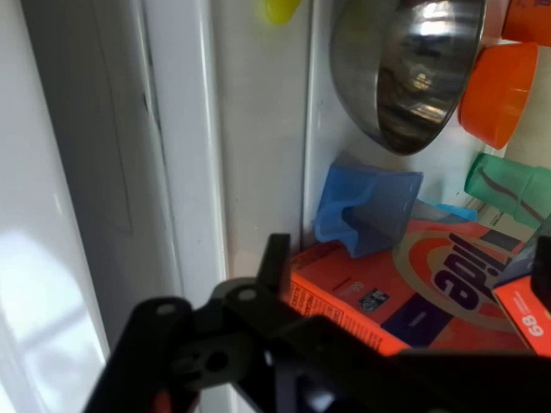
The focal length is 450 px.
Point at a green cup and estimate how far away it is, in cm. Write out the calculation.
Location: (522, 188)
Edges: (512, 215), (529, 166)
Size in the image = √((529 - 512)² + (215 - 166)²) = 52 px
Physical size ≈ 7.6 cm
Distance = focal length × physical size / size in the image = 450 × 7.6 / 52 = 65.8 cm
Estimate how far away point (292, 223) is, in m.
0.32
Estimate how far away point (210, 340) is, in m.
0.11
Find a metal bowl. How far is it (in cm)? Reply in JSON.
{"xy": [408, 31], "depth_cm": 26.3}
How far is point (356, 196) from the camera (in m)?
0.31
